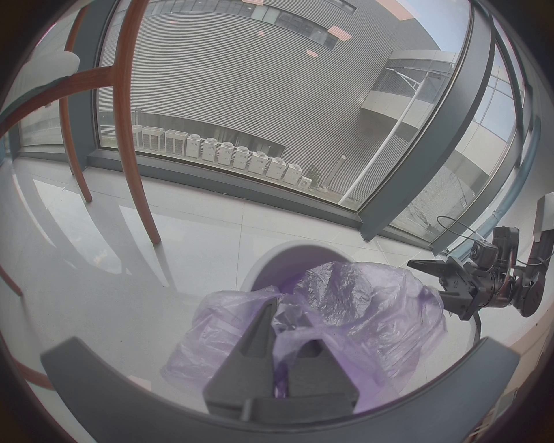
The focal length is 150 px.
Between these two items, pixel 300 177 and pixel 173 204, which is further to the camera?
pixel 300 177

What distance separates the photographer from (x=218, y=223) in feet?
1.539

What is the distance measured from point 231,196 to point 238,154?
6.60 inches

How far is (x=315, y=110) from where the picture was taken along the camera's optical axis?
17.61 inches

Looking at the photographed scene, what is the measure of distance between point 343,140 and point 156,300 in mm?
787

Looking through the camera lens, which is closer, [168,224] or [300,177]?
[168,224]

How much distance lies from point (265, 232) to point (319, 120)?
454 mm

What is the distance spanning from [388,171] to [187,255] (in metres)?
0.911

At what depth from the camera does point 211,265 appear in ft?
1.217

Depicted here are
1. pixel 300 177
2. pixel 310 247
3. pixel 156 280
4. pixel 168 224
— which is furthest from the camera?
pixel 300 177

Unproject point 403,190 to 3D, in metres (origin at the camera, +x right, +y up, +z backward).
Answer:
(0.589, 0.148, -0.560)

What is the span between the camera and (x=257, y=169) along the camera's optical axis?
60.6 centimetres

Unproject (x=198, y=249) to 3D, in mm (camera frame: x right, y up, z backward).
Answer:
(-217, -75, -383)

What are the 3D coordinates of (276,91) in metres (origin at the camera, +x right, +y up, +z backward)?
(0.000, 0.432, -0.397)

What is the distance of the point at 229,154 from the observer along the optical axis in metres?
0.545

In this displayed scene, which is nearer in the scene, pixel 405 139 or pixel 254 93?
pixel 254 93

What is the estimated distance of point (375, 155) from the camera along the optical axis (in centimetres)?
56.9

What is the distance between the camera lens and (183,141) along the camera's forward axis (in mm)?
479

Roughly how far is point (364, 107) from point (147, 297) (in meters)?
0.881

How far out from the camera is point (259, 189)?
0.591 metres

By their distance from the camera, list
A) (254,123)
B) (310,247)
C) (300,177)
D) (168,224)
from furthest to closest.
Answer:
1. (300,177)
2. (254,123)
3. (168,224)
4. (310,247)

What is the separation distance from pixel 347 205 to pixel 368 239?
0.741 ft

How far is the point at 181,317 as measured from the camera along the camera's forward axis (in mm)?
258
